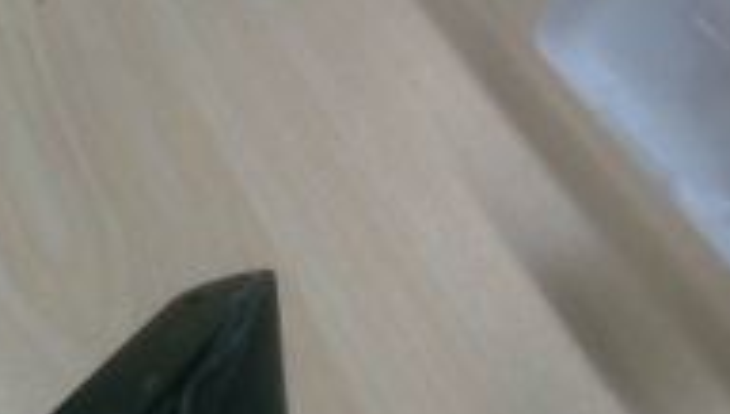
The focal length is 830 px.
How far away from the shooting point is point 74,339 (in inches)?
8.42

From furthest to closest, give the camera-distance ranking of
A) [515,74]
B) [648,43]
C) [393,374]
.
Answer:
1. [515,74]
2. [393,374]
3. [648,43]

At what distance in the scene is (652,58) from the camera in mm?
147

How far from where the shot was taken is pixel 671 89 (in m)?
0.144

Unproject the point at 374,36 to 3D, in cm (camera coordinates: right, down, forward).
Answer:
(0.4, -4.8, 24.2)

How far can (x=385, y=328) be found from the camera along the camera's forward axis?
0.197 metres

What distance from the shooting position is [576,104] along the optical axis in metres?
0.216

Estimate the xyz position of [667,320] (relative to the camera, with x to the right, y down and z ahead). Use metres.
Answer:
(0.070, 0.026, 0.182)

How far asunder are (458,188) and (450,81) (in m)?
0.034

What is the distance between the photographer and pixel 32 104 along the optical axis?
0.255 metres

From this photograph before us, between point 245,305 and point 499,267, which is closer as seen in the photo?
point 245,305

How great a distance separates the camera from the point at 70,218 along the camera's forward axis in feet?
0.762

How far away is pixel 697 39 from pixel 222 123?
138 millimetres

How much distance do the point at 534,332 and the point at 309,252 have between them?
60mm

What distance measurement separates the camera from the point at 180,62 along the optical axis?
0.825 ft

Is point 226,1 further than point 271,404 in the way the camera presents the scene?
Yes

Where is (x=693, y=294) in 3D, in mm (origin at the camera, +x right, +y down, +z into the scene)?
(77, 20, 183)

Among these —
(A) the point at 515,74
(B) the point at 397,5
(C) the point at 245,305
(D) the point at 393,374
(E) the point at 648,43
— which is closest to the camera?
(C) the point at 245,305

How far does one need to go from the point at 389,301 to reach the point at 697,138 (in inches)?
3.44

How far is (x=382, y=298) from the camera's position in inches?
7.92

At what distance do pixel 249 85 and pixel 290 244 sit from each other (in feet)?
0.176
